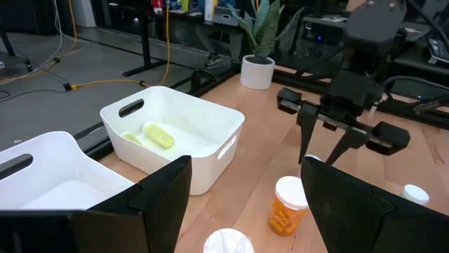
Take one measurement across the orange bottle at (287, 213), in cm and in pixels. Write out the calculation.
Actual size ≈ 7.5 cm
Endpoints: (283, 235), (296, 177)
Size in the image = sqrt((296 - 283)^2 + (235 - 177)^2) = 59 px
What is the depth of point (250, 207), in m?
0.31
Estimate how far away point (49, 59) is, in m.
2.98
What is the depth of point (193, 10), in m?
2.08
